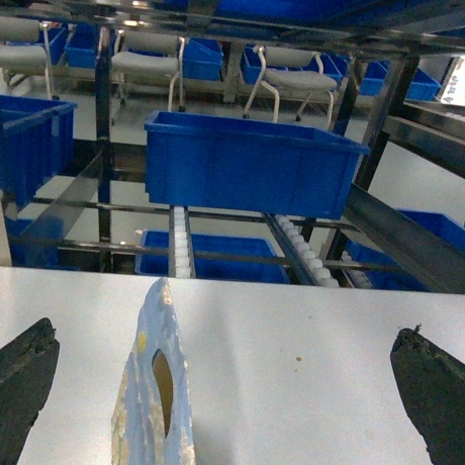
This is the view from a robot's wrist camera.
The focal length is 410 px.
**Question:** You're looking through the wrist camera. How would you move to aim straight at the flower gift bag at (x=155, y=395)? A rough figure will do.
**Answer:** 28 mm left, then 104 mm down

**Question:** By how much should the gripper move forward to bring its tips level with the flower gift bag at (x=155, y=395)? A rough figure will do.
**Answer:** ~66 mm

